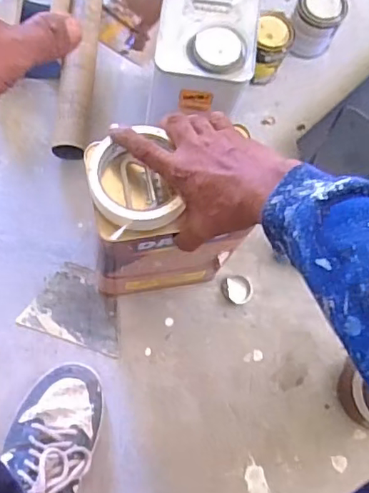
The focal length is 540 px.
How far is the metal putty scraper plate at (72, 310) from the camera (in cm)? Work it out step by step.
Opposite edges: (15, 318), (118, 355)
Actual size ≈ 15.0 cm
Size in pixels = √((118 − 15)² + (355 − 318)²) = 109 px
Depth = focal length × actual size / size in pixels = 540 × 15.0 / 109 = 74.3 cm
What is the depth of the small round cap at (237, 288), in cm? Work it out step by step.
Opposite edges: (221, 290), (253, 290)
Actual size ≈ 4.4 cm
Size in pixels = 253 − 221 = 32 px
Depth = focal length × actual size / size in pixels = 540 × 4.4 / 32 = 74.2 cm
